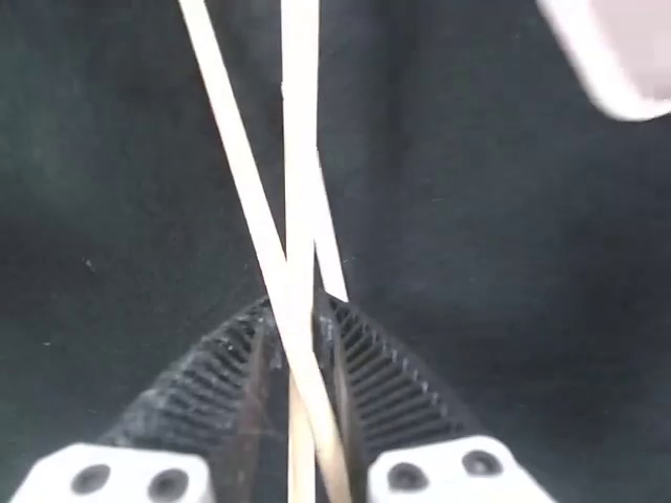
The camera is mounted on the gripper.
Input: What's the length of the vector from the spot at pixel (504, 146) to the spot at pixel (550, 123), in millimetres? Just the number.
Output: 16
Input: Estimate the extra distance from the camera to the spot at pixel (504, 146) compared with the spot at pixel (61, 462). In millimetres, please. Just the number.
Output: 82
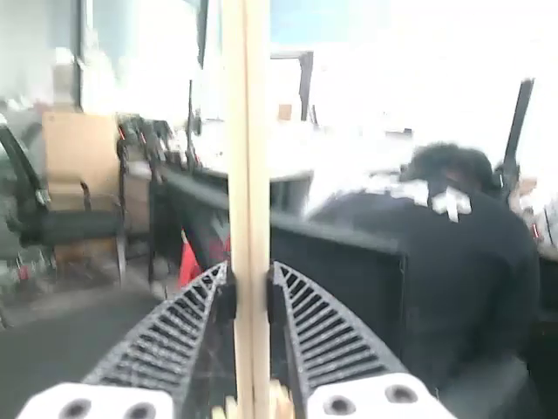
Input: What's the length of the vector from the spot at pixel (451, 49) to the spot at pixel (60, 191), in millimetres? Just the number.
Output: 2130
